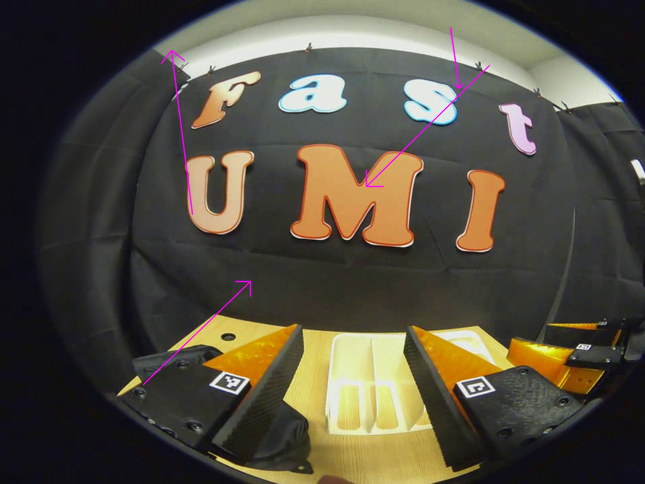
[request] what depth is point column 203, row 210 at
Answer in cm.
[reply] approximately 71.6 cm
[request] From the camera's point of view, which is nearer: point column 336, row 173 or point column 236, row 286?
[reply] point column 336, row 173
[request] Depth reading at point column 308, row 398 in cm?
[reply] approximately 39.6 cm
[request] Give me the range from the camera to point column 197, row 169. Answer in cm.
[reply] approximately 69.5 cm
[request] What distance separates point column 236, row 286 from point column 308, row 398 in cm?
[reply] approximately 51.4 cm
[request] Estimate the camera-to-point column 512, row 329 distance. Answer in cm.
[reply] approximately 61.6 cm
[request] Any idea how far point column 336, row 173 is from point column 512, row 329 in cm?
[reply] approximately 107.9 cm
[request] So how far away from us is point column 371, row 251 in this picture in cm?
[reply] approximately 65.7 cm
